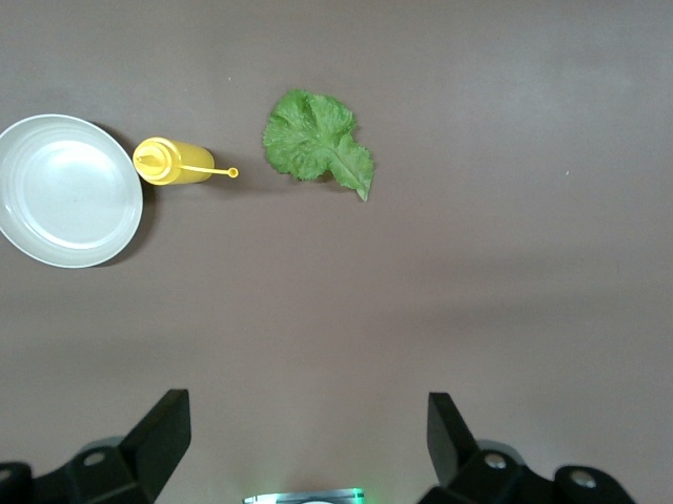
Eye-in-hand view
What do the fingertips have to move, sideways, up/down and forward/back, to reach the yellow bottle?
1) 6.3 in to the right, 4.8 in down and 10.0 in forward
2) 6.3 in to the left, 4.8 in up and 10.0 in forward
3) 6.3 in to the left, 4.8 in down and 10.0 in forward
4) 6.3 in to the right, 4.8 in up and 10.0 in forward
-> 2
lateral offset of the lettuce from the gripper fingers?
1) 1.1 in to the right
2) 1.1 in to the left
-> 2
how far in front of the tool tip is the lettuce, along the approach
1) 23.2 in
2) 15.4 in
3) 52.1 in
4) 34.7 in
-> 2
